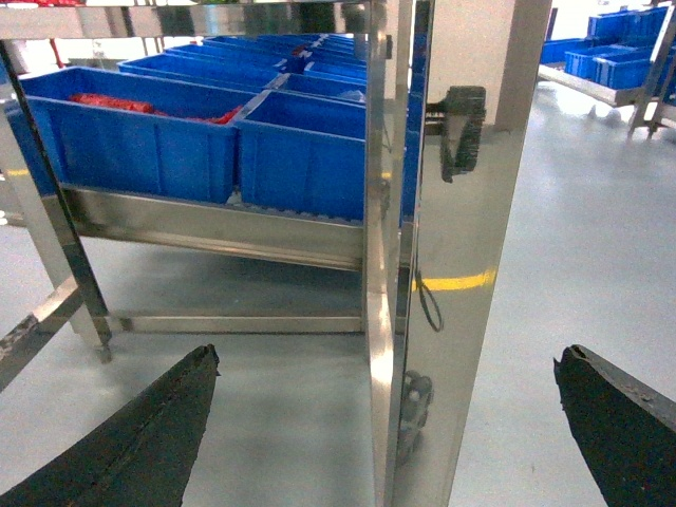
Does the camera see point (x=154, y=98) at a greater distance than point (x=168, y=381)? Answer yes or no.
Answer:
Yes.
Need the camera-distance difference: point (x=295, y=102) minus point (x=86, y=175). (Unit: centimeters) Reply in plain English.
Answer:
That's about 23.0 centimeters.
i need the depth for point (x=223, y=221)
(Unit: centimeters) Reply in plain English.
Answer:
About 84.4 centimeters.
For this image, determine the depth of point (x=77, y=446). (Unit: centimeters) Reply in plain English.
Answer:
Approximately 6.8 centimeters.
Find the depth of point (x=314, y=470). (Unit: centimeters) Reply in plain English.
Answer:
It's about 69.0 centimeters away.
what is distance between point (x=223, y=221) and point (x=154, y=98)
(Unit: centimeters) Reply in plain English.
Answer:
I get 47.8 centimeters.
